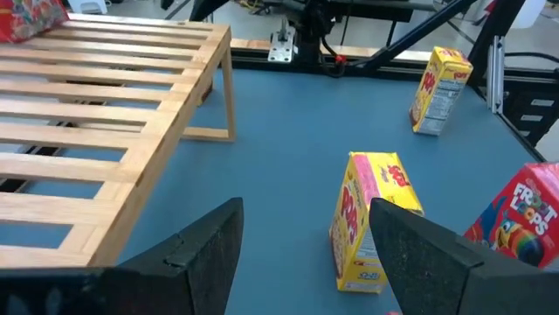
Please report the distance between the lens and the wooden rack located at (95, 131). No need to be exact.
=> That's 176 mm.
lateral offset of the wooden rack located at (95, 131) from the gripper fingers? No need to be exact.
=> Best guess: 127 mm left.
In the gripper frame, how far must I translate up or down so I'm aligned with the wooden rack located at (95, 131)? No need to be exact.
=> Target offset 12 mm up.
